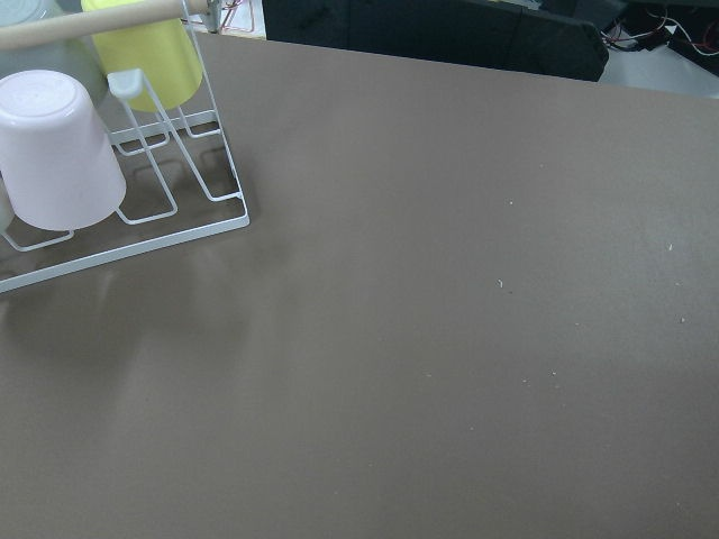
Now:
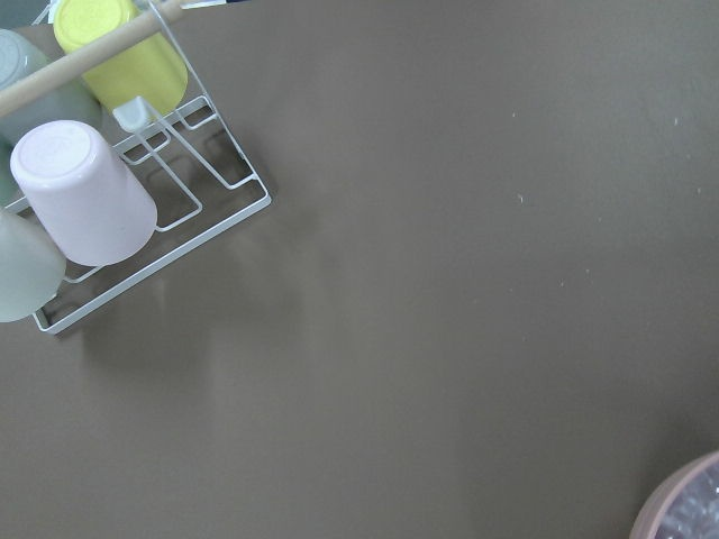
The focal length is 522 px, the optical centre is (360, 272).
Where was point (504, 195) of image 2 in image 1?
[485, 276]
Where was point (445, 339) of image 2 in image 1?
[388, 407]
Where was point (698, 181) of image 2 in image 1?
[683, 310]
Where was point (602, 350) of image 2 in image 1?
[554, 461]
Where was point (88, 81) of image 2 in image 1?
[100, 54]
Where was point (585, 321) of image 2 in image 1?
[542, 425]
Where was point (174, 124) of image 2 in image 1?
[179, 129]
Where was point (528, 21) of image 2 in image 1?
[543, 124]
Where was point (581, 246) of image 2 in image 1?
[552, 345]
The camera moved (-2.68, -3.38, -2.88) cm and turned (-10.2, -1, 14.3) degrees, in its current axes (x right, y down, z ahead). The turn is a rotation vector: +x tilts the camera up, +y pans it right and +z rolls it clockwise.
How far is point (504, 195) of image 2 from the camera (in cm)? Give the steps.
In image 1: (485, 276)
Lens distortion: small
Without the rotation = (485, 276) rotated by (10.2, 1, -14.3) degrees = (483, 150)
Parallax in y = 150 − 195 = -45 px
Pixels from centre = 150 − 272 = -122 px
Depth = (focal length × move down − pixels from centre × move ahead) ÷ parallax = (522 × (-3.38) − (-122) × (-2.88)) ÷ (-45) = (-1764.36 − 351.36) ÷ (-45) = -2115.72 ÷ (-45) = 47.0 cm
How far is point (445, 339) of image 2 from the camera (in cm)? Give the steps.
In image 1: (388, 407)
Lens distortion: small
Without the rotation = (388, 407) rotated by (10.2, 1, -14.3) degrees = (416, 301)
Parallax in y = 301 − 339 = -38 px
Pixels from centre = 301 − 272 = 29 px
Depth = (focal length × move down − pixels from centre × move ahead) ÷ parallax = (522 × (-3.38) − 29 × (-2.88)) ÷ (-38) = (-1764.36 − (-83.52)) ÷ (-38) = -1680.84 ÷ (-38) = 44.2 cm
